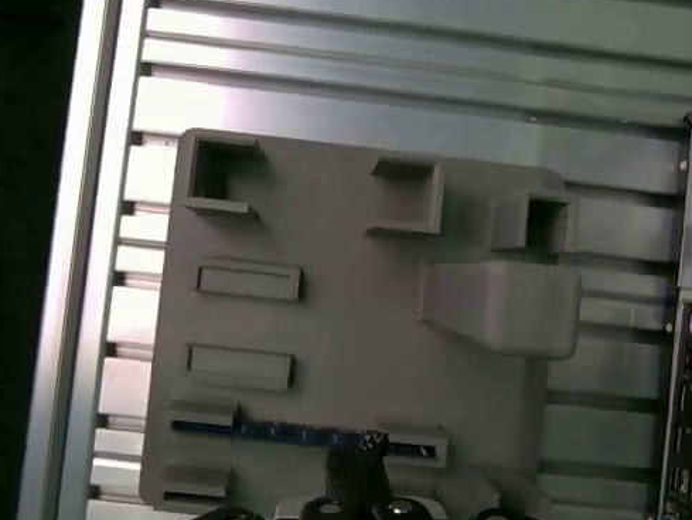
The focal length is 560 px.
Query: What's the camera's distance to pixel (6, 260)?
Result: 107 cm.
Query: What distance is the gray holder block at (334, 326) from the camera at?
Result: The gray holder block at (334, 326) sits about 31 cm away.
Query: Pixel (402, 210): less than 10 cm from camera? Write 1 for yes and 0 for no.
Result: 0
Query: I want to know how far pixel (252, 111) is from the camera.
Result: 31 cm or so.
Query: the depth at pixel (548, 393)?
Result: Looks like 33 cm.
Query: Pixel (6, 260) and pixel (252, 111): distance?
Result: 98 cm or so.
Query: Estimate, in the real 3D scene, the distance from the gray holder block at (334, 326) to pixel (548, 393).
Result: ~13 cm
